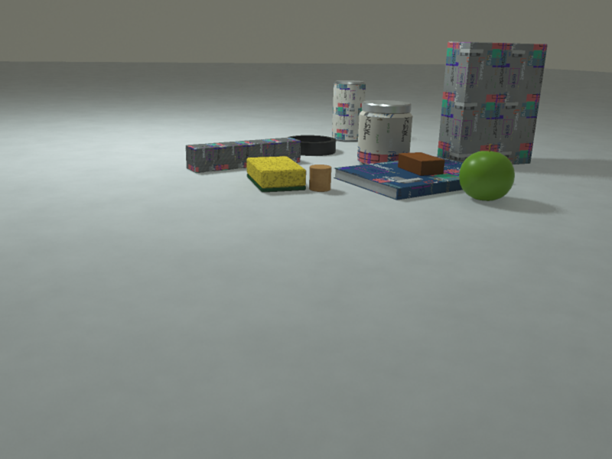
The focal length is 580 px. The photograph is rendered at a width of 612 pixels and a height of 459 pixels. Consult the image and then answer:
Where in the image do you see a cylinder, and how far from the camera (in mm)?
(320,177), 795 mm

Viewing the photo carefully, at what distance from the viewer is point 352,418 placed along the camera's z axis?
318mm

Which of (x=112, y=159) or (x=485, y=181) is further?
(x=112, y=159)

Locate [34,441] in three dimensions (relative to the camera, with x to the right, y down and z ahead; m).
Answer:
(-0.138, 0.108, 0.295)

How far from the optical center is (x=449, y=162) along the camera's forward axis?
0.942 m

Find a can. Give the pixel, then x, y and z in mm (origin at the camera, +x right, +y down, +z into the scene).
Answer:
(347, 109), at (86, -246, 1190)

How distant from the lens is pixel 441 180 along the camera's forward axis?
0.813 meters

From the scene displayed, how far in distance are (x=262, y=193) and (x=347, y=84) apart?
47.9cm

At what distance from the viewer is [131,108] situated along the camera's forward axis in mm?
1711

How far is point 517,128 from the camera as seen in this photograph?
100.0 cm

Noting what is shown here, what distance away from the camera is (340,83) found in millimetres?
1181

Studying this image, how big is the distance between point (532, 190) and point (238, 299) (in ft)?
1.790

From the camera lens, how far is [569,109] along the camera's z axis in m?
1.968

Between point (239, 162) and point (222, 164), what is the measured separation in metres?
0.031

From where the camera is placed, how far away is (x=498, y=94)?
965mm

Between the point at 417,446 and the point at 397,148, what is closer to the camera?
the point at 417,446

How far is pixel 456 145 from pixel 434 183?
0.209 metres

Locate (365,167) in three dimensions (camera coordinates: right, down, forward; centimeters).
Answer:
(9.1, -9.6, 89.1)

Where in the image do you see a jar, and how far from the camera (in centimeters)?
[383, 131], 94.1 centimeters

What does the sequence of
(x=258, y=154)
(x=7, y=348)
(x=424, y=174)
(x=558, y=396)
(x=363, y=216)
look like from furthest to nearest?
(x=258, y=154) → (x=424, y=174) → (x=363, y=216) → (x=7, y=348) → (x=558, y=396)
